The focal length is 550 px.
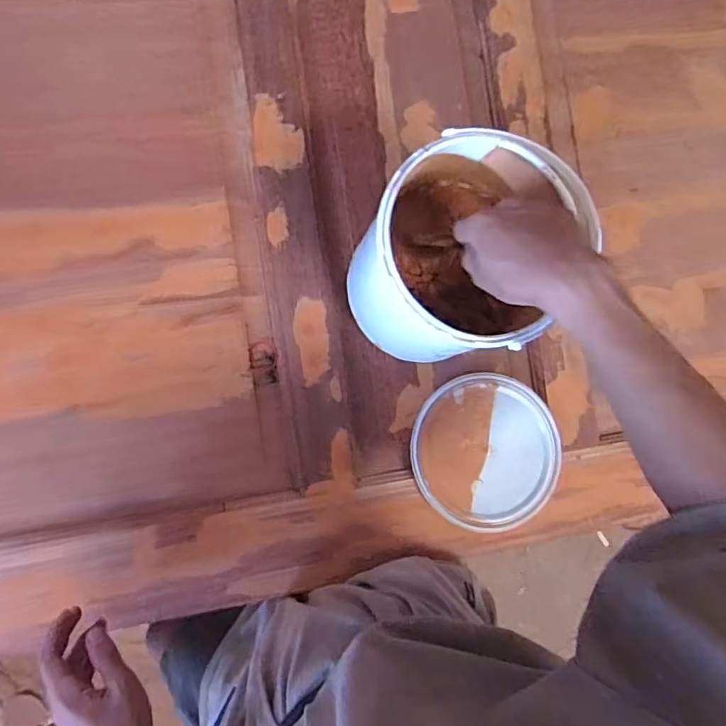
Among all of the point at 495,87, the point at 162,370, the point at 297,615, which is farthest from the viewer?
the point at 495,87

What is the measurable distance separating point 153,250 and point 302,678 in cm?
45.4

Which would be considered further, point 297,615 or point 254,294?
point 254,294

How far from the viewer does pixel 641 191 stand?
726 mm

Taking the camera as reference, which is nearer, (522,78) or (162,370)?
(162,370)

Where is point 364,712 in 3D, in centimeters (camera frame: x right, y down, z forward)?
(0.1, 22.2, 33.9)

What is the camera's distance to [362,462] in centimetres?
61.4

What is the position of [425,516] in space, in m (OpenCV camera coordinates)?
(0.070, 0.174, 0.613)

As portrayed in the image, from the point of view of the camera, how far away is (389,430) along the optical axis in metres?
0.621

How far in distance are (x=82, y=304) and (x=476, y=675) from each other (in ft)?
1.675

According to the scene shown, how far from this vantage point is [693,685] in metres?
0.270

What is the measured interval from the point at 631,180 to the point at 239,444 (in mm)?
594

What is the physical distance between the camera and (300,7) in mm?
657

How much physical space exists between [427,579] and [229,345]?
12.78 inches

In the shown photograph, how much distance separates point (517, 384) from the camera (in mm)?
652

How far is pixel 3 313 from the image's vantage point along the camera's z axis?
56.8cm

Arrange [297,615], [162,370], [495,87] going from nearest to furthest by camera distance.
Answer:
[297,615] → [162,370] → [495,87]

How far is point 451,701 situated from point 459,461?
317 millimetres

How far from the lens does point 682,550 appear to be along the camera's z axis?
0.349 m

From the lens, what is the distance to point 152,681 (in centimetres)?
87.3

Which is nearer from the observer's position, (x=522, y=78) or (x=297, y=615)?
(x=297, y=615)

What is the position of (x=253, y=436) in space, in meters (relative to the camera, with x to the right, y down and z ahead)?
(-0.122, 0.082, 0.599)

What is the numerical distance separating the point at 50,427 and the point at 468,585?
18.24 inches
